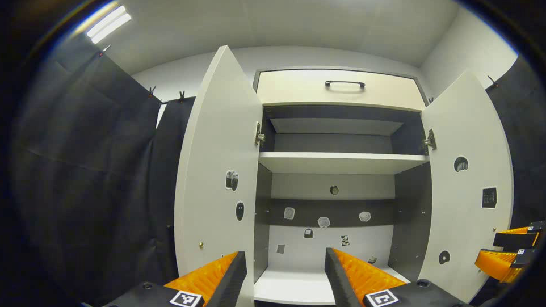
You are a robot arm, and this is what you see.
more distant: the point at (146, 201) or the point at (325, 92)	point at (146, 201)
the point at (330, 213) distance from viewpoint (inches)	19.7
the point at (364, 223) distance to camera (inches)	18.4
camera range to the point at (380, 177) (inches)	19.8
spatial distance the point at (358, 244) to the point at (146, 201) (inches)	36.6
